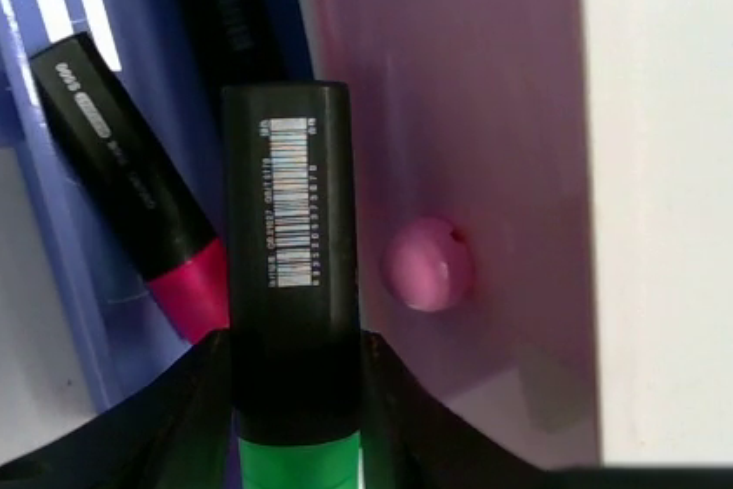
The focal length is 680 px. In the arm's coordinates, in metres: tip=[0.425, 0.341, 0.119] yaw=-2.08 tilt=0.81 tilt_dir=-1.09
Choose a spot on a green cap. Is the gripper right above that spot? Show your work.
Green cap: pixel (298, 488)
Spot straight below the gripper: (295, 347)
Gap right in the image ≈ -0.009 m
Gap up in the image ≈ -0.023 m
Image right, in the arm's axes = (cos(yaw), sin(yaw)) = (cos(-2.08), sin(-2.08)) = (-0.487, -0.873)
Image up, in the arm's axes = (-sin(yaw), cos(yaw)) = (0.873, -0.487)
Move = gap right · image right + gap up · image up = -0.009 · (-0.487, -0.873) + (-0.023) · (0.873, -0.487) = (-0.016, 0.019) m
Target = tip + move = (0.425, 0.341) + (-0.016, 0.019) = (0.409, 0.360) m
Distance to move = √((-0.016)² + 0.019²) = 0.025 m
Lined up (within 0.02 m)? 0.025 ≥ 0.02, so no
